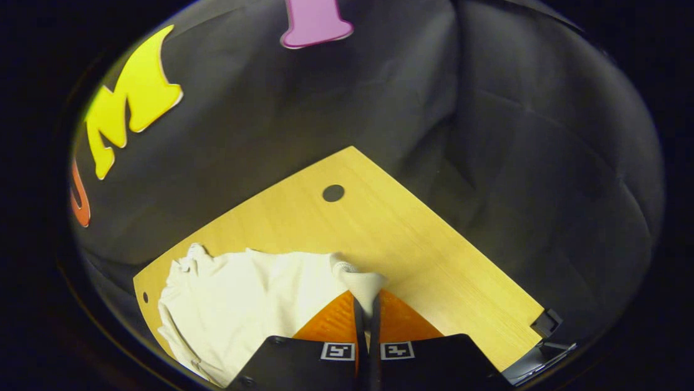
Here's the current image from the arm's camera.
From where the camera is, is the point at (378, 124) the more distant one compared to the point at (242, 282)?
yes
Work out how far the point at (470, 268) is from the point at (254, 117). Tell me briefly.
It comes to 573 millimeters.
Is the point at (470, 268) at a shallower depth than the point at (385, 190)?
yes
